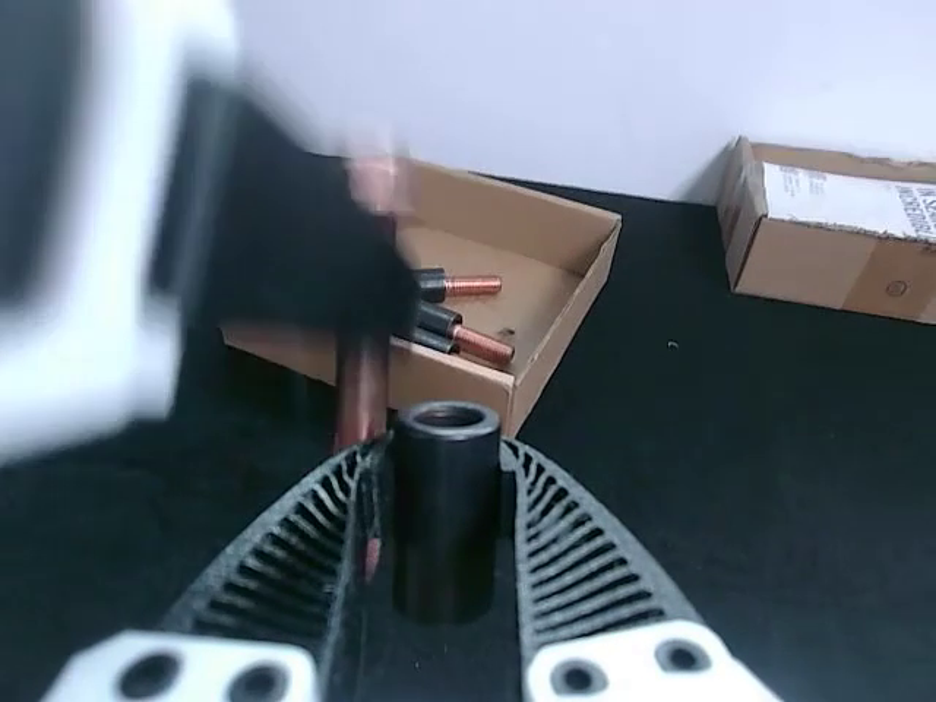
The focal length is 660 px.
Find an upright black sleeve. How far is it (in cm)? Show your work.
Pixel: (442, 511)
Edges: (443, 401), (452, 623)
Size in the image = √((452 - 443)² + (623 - 401)²) = 222 px
Physical size ≈ 4.4 cm
Depth = focal length · physical size / size in the image = 660 · 4.4 / 222 = 13.1 cm
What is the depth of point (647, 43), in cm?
41.3
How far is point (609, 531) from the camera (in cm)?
10.5
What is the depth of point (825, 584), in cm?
24.9
